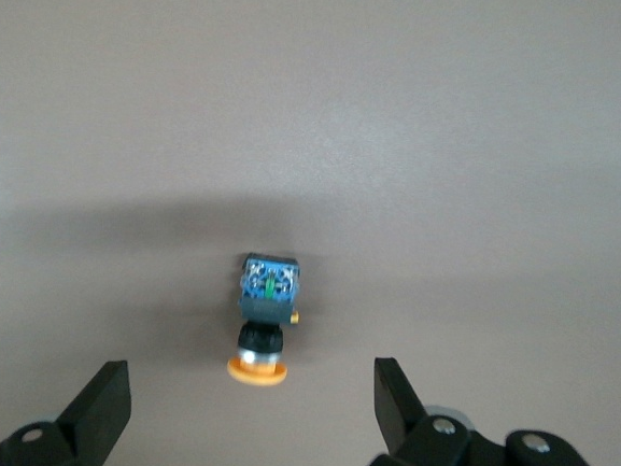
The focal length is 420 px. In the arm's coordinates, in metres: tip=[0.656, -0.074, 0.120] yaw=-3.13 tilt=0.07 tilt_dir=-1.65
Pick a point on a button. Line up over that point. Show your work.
Button: pixel (266, 315)
Going straight down, the gripper lands at: (259, 305)
Error right in the picture ≈ 0.004 m
Error up in the picture ≈ -0.006 m
Picture right, in the arm's axes = (cos(yaw), sin(yaw)) = (cos(-3.13), sin(-3.13)) = (-1.000, -0.012)
Picture up, in the arm's axes = (-sin(yaw), cos(yaw)) = (0.012, -1.000)
Move = error right · picture right + error up · picture up = 0.004 · (-1.000, -0.012) + (-0.006) · (0.012, -1.000) = (-0.004, 0.006) m
New position = tip + move = (0.656, -0.074) + (-0.004, 0.006) = (0.652, -0.068) m
Length of the move = √((-0.004)² + 0.006²) = 0.007 m
Lined up before the move (within 0.02 m)? 0.007 < 0.02, so yes
